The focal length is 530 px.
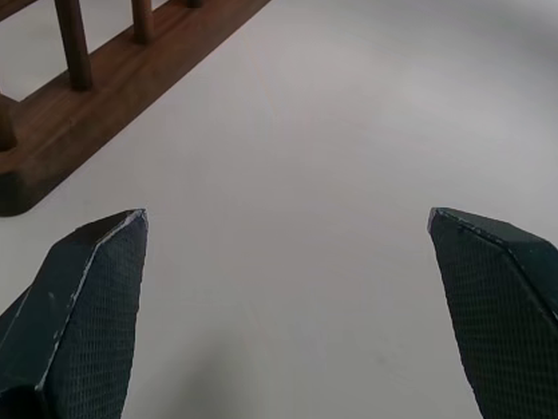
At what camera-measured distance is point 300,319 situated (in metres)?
0.15

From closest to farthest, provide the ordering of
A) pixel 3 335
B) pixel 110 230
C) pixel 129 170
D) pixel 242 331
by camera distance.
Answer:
pixel 3 335, pixel 110 230, pixel 242 331, pixel 129 170

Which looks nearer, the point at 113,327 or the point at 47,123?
the point at 113,327

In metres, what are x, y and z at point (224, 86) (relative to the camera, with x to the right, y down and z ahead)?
(-0.024, -0.054, 0.229)

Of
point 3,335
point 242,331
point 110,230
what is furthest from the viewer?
point 242,331

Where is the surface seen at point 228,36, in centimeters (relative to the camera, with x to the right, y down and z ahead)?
(-2.5, -8.5, 25.3)

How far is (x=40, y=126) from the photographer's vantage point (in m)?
0.17

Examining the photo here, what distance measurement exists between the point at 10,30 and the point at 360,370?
8.52 inches

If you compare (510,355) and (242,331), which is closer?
(510,355)

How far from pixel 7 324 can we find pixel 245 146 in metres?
0.15

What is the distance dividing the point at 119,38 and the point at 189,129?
0.156 feet

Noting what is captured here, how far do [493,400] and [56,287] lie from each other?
2.60 inches

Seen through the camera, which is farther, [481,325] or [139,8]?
[139,8]

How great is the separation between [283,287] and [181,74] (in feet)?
0.38

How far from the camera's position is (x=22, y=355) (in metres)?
0.06

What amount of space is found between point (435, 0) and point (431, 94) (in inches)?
3.64

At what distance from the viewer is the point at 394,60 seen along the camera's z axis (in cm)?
25.4

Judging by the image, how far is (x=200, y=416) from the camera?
0.432ft

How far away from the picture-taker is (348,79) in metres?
0.24

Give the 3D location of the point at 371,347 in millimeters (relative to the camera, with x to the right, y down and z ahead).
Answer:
(25, 38, 150)

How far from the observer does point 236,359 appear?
0.14 metres

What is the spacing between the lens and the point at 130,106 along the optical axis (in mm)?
202

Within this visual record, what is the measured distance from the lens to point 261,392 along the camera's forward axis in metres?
0.14
